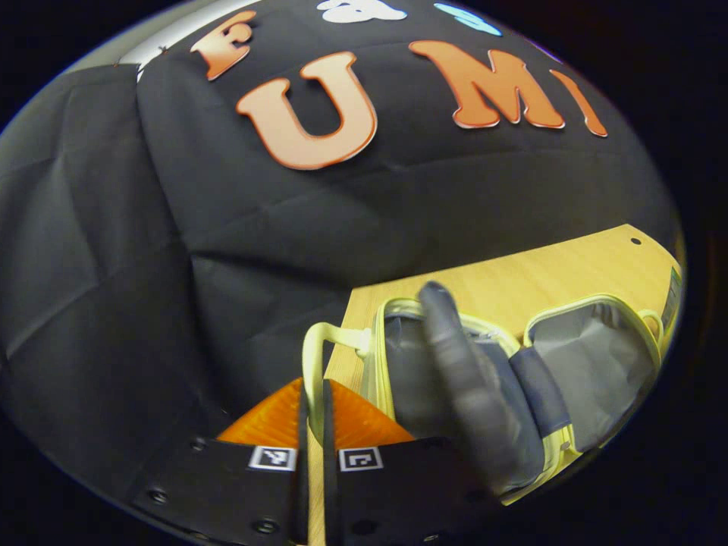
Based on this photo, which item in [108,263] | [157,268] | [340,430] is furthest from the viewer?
[157,268]

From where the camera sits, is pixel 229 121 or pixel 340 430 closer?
pixel 340 430

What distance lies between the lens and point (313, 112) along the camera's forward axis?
0.197 metres

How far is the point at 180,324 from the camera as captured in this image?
10.86 inches

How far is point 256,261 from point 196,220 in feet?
0.362

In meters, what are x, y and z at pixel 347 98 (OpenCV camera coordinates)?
(-0.005, -0.200, 0.186)

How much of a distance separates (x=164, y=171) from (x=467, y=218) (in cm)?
39.8

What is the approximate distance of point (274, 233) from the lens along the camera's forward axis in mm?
272

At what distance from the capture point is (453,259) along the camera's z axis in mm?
288

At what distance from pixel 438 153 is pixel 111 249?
396 millimetres

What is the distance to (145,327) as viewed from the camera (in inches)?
8.58

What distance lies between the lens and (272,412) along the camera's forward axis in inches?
3.52

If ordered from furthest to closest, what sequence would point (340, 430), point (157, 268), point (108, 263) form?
point (157, 268)
point (108, 263)
point (340, 430)

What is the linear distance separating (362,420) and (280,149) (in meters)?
0.273

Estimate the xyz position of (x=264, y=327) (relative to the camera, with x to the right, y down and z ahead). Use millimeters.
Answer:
(-152, 97, 344)

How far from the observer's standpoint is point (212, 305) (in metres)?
0.320

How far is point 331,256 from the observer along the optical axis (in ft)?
0.949

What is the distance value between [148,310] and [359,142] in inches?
13.86

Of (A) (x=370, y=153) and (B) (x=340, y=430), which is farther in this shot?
(A) (x=370, y=153)

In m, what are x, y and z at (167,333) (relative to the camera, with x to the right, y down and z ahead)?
(-0.275, 0.100, 0.253)

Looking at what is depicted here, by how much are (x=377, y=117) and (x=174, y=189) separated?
279 millimetres

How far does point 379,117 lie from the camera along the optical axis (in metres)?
0.199
